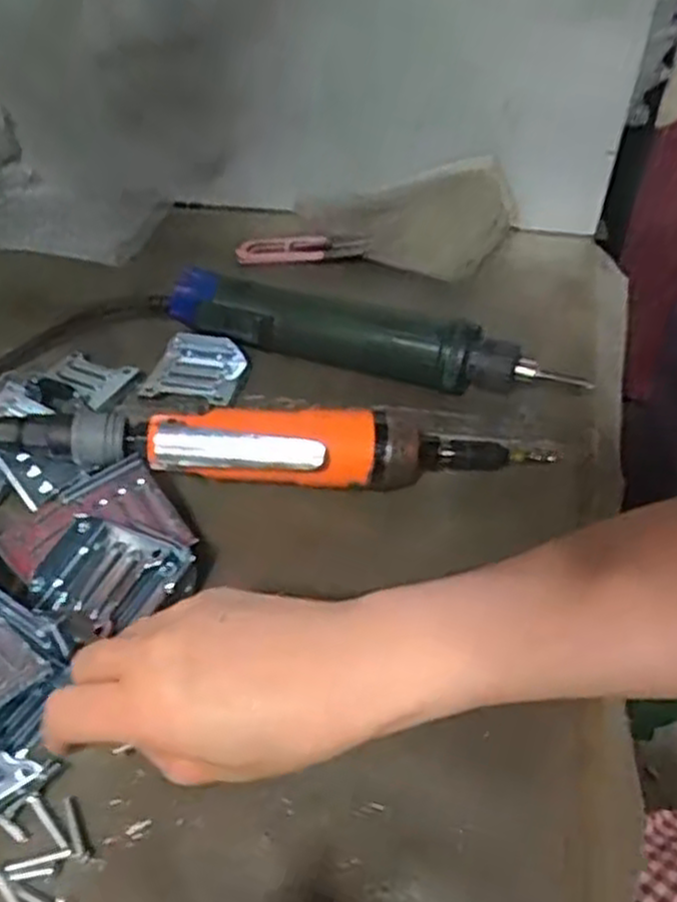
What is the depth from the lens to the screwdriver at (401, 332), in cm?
48.7
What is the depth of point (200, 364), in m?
0.488
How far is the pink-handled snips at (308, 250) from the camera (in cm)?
57.9
